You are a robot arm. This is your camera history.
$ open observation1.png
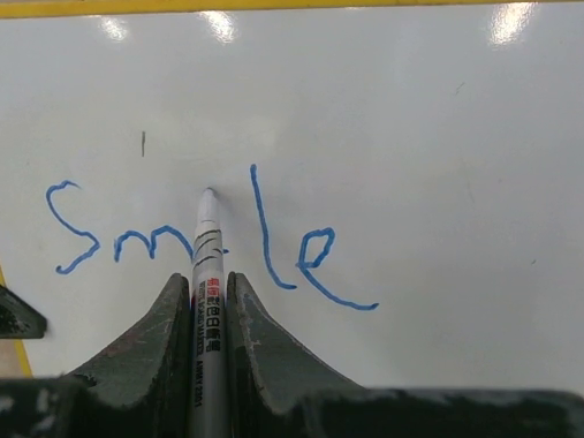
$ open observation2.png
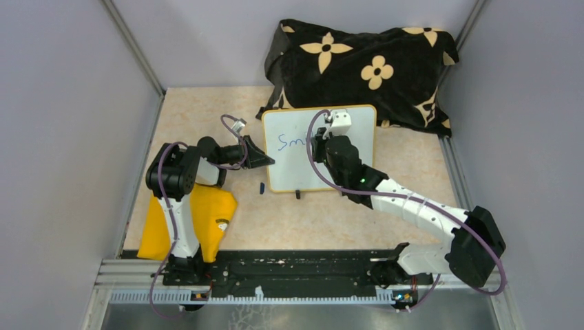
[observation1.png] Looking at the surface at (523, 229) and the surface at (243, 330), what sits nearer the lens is the surface at (243, 330).
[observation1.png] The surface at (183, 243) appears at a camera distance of 0.223m.
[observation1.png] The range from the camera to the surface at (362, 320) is 0.220m.
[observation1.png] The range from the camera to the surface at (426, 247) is 0.199m.
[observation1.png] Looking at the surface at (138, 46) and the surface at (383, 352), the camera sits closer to the surface at (138, 46).
